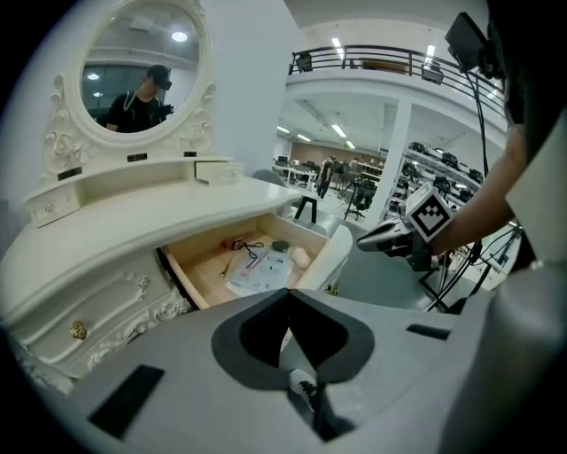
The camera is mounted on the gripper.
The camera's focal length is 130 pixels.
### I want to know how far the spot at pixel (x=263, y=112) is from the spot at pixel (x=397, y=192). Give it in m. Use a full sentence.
The straight-line distance between the spot at pixel (x=263, y=112) and the spot at pixel (x=397, y=192) is 2.450 m.

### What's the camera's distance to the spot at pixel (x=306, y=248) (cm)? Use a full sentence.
The spot at pixel (x=306, y=248) is at a depth of 39.5 cm.

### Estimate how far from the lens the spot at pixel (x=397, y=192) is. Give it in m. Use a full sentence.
From the viewpoint of this photo, the spot at pixel (x=397, y=192) is 1.916 m away.

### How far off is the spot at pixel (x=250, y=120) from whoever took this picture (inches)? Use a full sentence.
Relative to the camera, the spot at pixel (x=250, y=120) sits at a depth of 24.7 in.

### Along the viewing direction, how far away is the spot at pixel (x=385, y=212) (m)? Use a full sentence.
The distance between the lens and the spot at pixel (x=385, y=212) is 2.099 m.

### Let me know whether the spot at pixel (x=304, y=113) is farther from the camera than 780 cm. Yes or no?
No.

